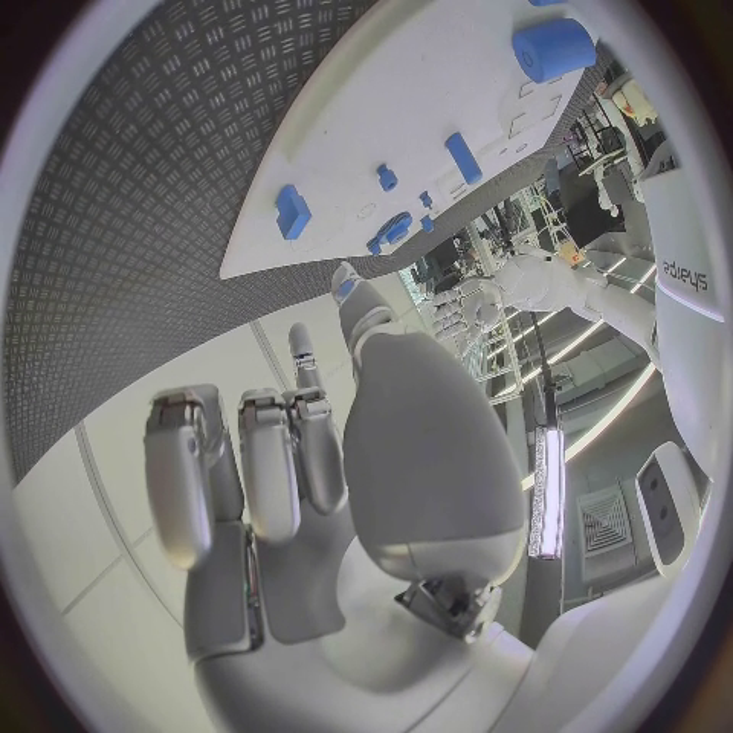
the point at [318, 225] depth value	18.0 cm
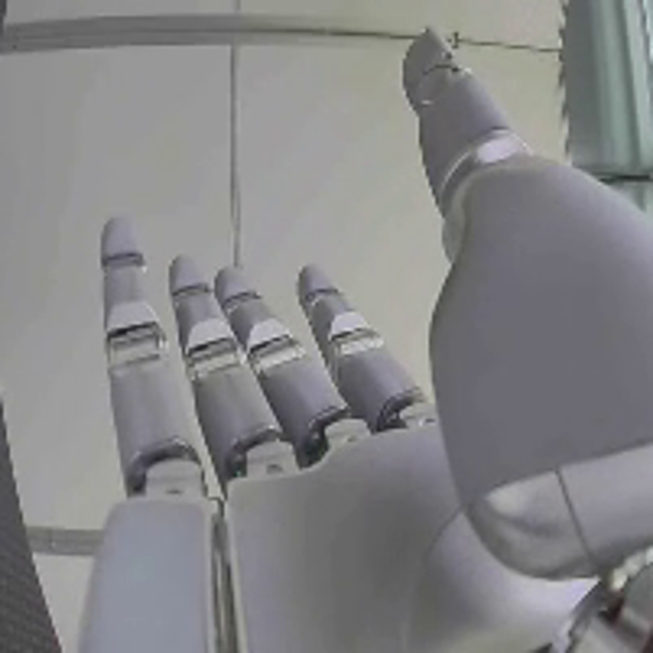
the point at [134, 47] depth value	73.9 cm
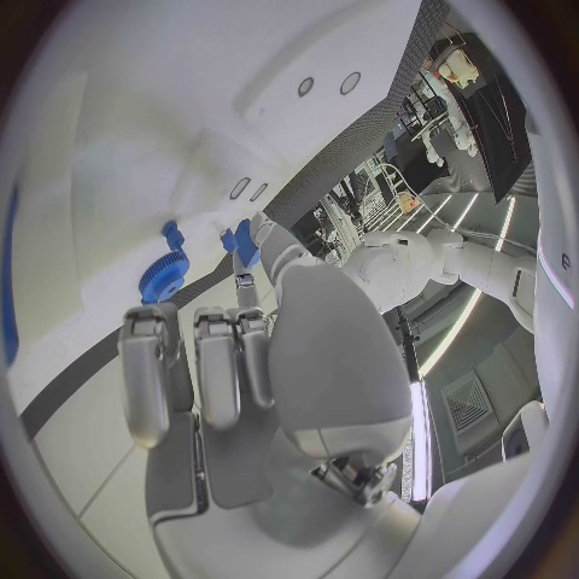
the point at [208, 196] depth value	11.5 cm
